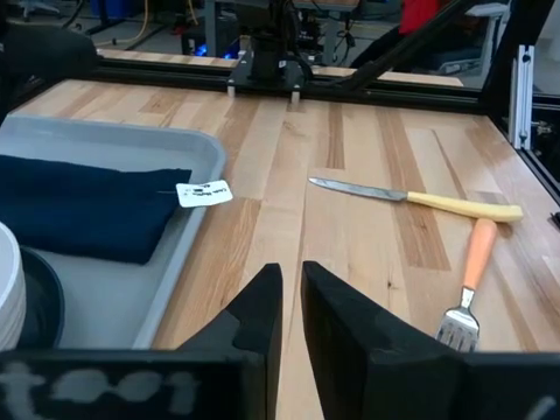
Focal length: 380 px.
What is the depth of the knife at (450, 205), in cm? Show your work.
Actual size ≈ 19.6 cm
Opposite edges: (327, 188), (522, 215)
Size in the image = sqrt((522 - 327)^2 + (215 - 188)^2) = 197 px
Depth = focal length * actual size / size in the image = 380 * 19.6 / 197 = 37.8 cm
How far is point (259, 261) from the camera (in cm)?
32.9
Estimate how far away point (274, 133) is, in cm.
52.6
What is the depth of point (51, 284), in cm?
25.8
